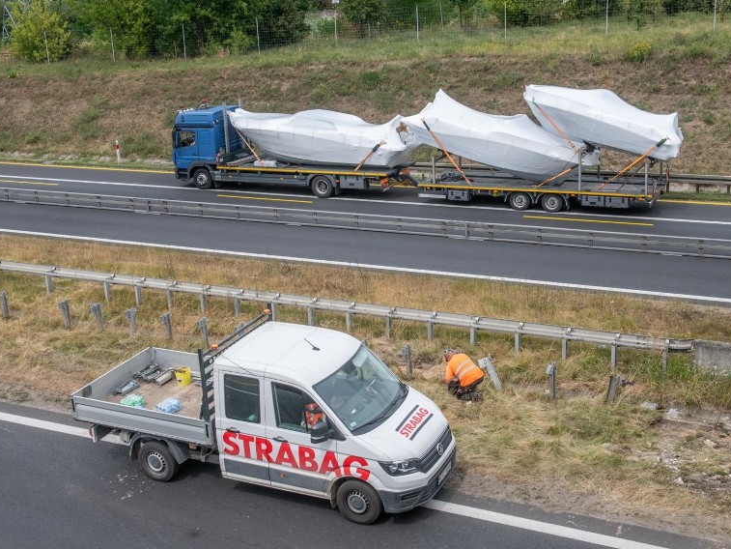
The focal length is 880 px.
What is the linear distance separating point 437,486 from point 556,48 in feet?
106

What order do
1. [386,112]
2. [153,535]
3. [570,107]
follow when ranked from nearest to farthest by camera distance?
[153,535] → [570,107] → [386,112]

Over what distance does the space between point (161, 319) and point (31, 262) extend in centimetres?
738

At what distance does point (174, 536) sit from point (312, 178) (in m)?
20.8

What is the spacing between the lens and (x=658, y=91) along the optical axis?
114 ft

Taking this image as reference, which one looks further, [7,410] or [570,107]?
[570,107]

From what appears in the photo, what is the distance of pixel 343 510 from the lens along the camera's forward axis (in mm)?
9786

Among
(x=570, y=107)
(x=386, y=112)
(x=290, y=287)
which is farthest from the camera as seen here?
(x=386, y=112)

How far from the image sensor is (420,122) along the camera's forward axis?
26.9m

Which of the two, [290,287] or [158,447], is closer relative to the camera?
[158,447]

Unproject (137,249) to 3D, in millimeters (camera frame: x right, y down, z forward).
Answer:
(-5988, -647, 23127)

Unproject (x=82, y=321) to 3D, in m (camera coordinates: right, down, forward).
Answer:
(-5.42, 0.90, 16.85)

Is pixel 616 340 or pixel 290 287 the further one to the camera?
pixel 290 287

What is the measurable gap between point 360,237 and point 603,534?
50.2 feet

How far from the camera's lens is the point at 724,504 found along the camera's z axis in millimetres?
9806

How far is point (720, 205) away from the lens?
26248 millimetres

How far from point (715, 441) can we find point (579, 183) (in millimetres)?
14928

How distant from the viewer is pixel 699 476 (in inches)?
411

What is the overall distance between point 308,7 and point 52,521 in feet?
153

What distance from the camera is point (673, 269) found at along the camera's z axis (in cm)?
2011

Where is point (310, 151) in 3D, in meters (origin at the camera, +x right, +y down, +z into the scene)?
(-1.84, -4.12, 29.57)

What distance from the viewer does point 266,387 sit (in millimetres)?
9866

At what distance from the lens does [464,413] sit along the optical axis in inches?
482
